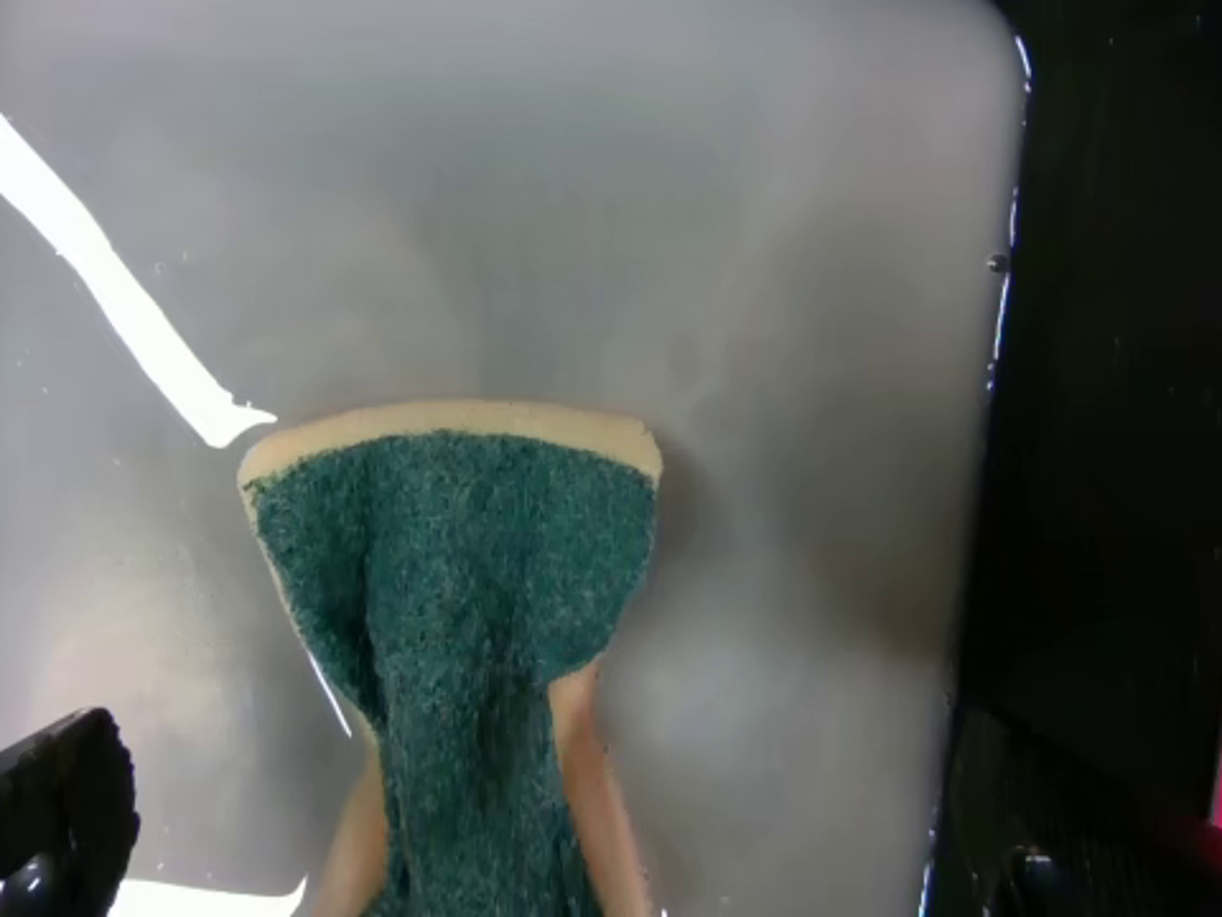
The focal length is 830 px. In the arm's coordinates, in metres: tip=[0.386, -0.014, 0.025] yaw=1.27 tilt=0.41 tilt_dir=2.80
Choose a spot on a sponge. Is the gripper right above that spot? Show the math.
Sponge: at (454, 513)
Going straight down, the gripper lands at: (535, 723)
Offset right in the picture ≈ -0.011 m
Offset up in the picture ≈ 0.027 m
Picture right, in the arm's axes = (cos(yaw), sin(yaw)) = (cos(1.27), sin(1.27)) = (0.296, 0.955)
Picture up, in the arm's axes = (-sin(yaw), cos(yaw)) = (-0.955, 0.296)
Move = offset right × picture right + offset up × picture up = -0.011 × (0.296, 0.955) + 0.027 × (-0.955, 0.296) = (-0.029, -0.003) m
Goal = tip + move = (0.386, -0.014) + (-0.029, -0.003) = (0.357, -0.017) m
Length of the move = √((-0.029)² + (-0.003)²) = 0.029 m
Lined up (within 0.02 m)? 0.029 ≥ 0.02, so no
